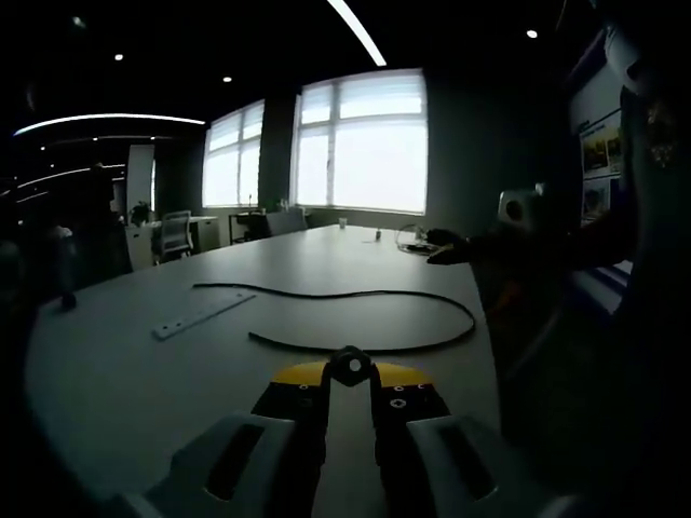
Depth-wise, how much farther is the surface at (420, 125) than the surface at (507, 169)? 0.4m
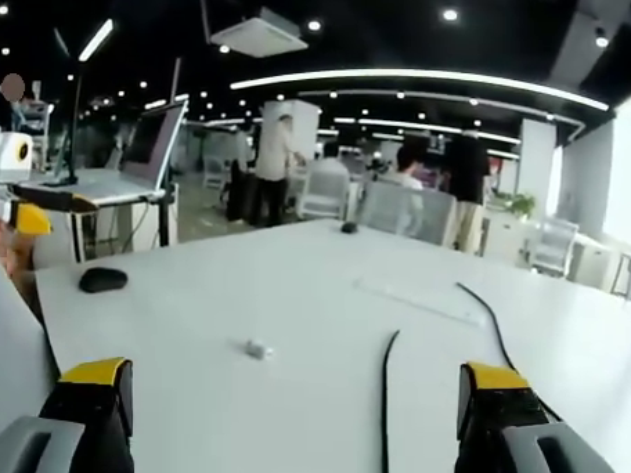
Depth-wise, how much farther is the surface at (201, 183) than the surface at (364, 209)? 3.7m
